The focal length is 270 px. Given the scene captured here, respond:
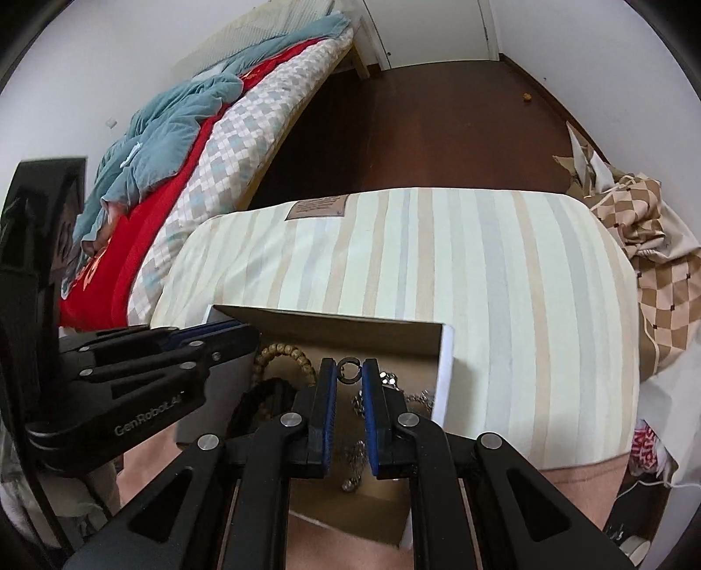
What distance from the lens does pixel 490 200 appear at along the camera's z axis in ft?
0.751

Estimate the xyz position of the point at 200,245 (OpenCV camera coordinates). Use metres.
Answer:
(-0.230, -0.080, 0.368)

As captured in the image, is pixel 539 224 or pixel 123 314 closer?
pixel 539 224

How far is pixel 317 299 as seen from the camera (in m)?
0.253

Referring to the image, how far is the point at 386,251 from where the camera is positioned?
24.8cm

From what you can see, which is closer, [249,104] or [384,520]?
[384,520]

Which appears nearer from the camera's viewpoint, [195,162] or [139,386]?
[139,386]

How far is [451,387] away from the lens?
0.180 metres

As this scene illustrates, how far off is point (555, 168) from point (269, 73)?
117.5cm

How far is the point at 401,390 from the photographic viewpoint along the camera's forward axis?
189 mm

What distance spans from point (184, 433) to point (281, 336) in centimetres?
12.2

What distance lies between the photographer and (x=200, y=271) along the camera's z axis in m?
0.343

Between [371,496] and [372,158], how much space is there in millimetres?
1137

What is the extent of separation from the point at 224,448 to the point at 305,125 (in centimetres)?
172.8

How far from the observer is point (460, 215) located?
235 millimetres

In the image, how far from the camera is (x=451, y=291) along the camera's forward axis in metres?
0.210

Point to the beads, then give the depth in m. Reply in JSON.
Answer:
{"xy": [285, 353], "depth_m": 0.234}

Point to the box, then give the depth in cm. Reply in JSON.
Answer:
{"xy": [445, 373], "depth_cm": 12.0}

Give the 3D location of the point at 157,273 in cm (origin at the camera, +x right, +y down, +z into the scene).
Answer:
(-32.1, -4.0, 37.1)
